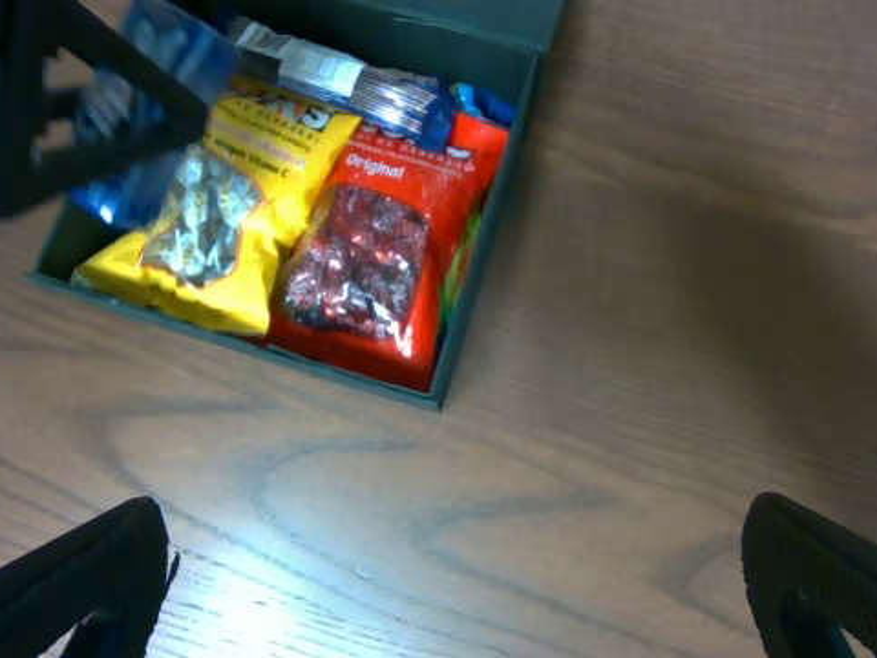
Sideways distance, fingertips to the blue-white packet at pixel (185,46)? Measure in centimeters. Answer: left: 9.4
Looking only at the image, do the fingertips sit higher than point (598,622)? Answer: yes
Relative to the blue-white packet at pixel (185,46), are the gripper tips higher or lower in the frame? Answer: lower
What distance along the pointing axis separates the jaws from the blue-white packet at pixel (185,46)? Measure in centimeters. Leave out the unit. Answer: 16.1
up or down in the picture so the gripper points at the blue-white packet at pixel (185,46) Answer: up
